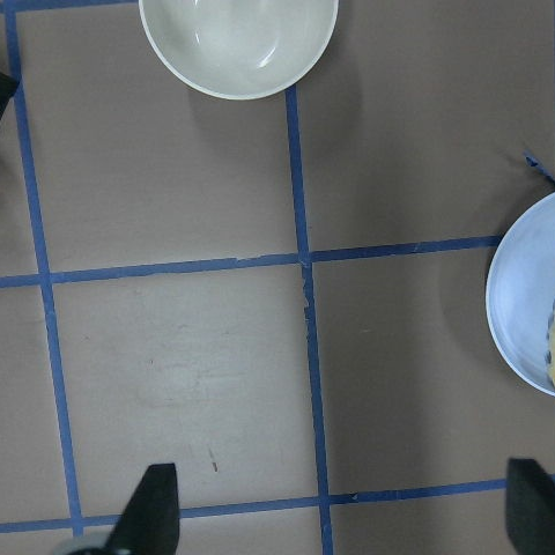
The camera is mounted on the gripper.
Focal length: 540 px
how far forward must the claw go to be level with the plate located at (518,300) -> roughly 34.7 centimeters
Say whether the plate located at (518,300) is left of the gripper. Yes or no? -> no
